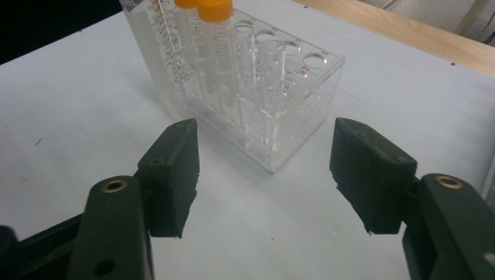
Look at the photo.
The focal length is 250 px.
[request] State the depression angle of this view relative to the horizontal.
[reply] 55°
